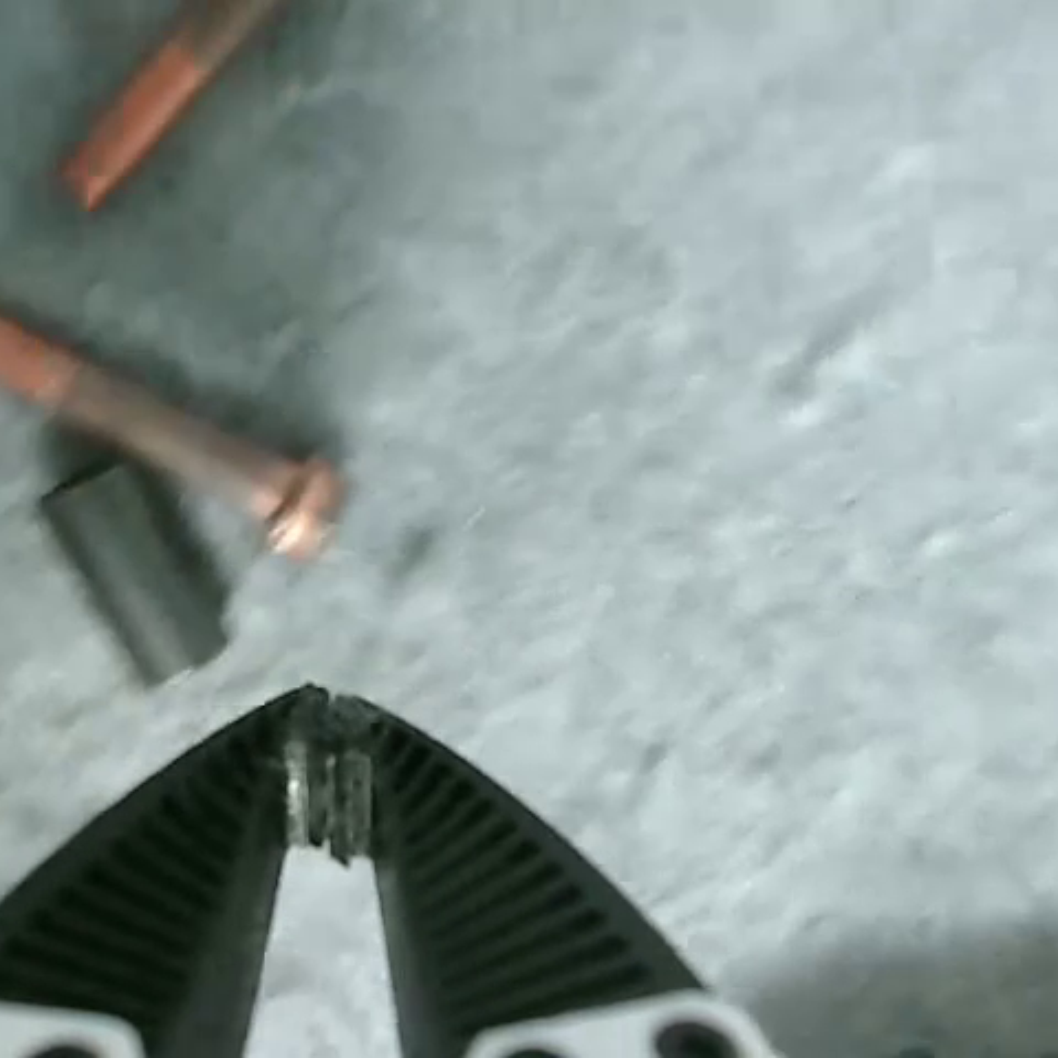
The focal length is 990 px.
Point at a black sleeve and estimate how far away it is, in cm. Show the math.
Position in the image: (139, 576)
Opposite edges: (87, 470), (200, 667)
Size in pixels = sqrt((200 - 87)^2 + (667 - 470)^2) = 227 px
Real size ≈ 3.5 cm
Distance = focal length * real size / size in pixels = 990 * 3.5 / 227 = 15.3 cm
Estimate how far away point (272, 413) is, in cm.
16.3
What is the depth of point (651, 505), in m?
0.175
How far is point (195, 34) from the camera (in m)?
0.143
